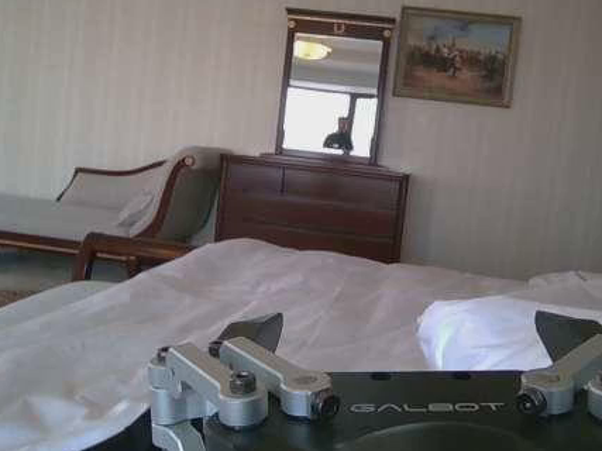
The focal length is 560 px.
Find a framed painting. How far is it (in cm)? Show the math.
Pixel: (454, 55)
Edges: (397, 50), (515, 62)
Size in pixels = √((515 − 397)² + (62 − 50)²) = 119 px
True size ≈ 78.1 cm
Distance from the camera = focal length × true size ÷ size in pixels = 560 × 78.1 ÷ 119 = 367.5 cm
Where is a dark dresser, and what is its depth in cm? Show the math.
Pixel: (288, 202)
Edges: (219, 196), (404, 216)
Size in pixels = √((404 − 219)² + (216 − 196)²) = 186 px
True size ≈ 112.3 cm
Distance from the camera = focal length × true size ÷ size in pixels = 560 × 112.3 ÷ 186 = 338.1 cm
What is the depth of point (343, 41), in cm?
368.0
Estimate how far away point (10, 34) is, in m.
3.820
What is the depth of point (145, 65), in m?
3.791
